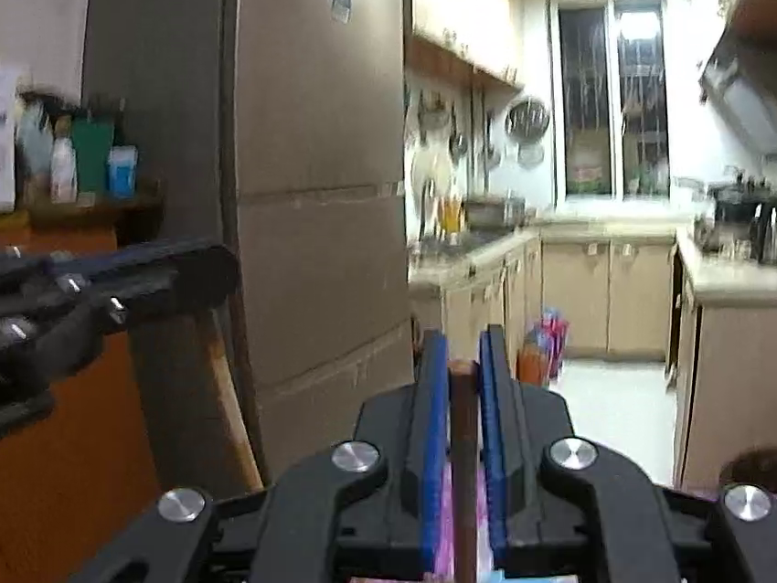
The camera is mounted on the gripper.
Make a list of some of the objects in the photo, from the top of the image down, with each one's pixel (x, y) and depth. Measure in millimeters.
- blue cup: [122, 161]; 866 mm
- white bottle: [63, 178]; 762 mm

